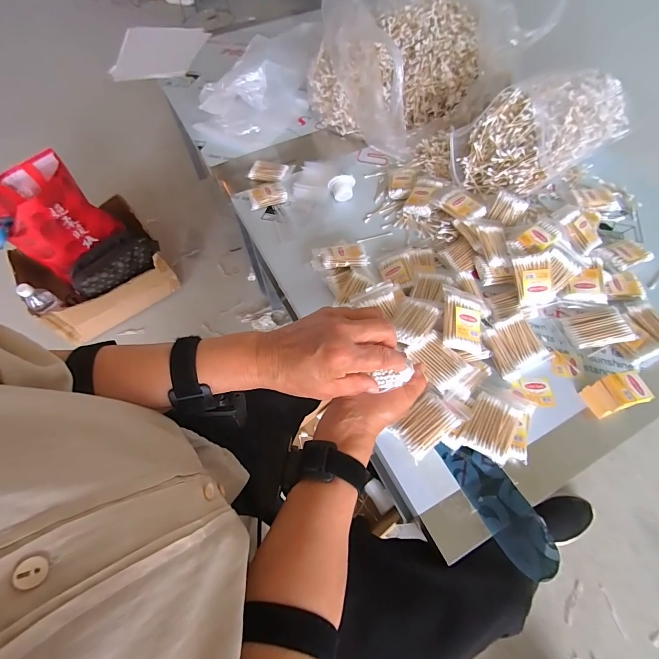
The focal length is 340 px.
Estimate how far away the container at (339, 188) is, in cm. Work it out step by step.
Edge pixels: (327, 184), (355, 184)
Actual size: about 5.5 cm
Size in pixels = 355 - 327 = 28 px
Distance = focal length * actual size / size in pixels = 340 * 5.5 / 28 = 66.8 cm
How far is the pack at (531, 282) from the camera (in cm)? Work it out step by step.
Edge pixels: (530, 255), (538, 306)
Actual size: about 8.0 cm
Size in pixels = sqrt((538 - 530)^2 + (306 - 255)^2) = 52 px
Distance = focal length * actual size / size in pixels = 340 * 8.0 / 52 = 52.3 cm
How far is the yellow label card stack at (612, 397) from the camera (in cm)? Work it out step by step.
Edge pixels: (585, 404), (645, 383)
Actual size: about 8.6 cm
Size in pixels = sqrt((645 - 585)^2 + (404 - 383)^2) = 64 px
Distance = focal length * actual size / size in pixels = 340 * 8.6 / 64 = 45.7 cm
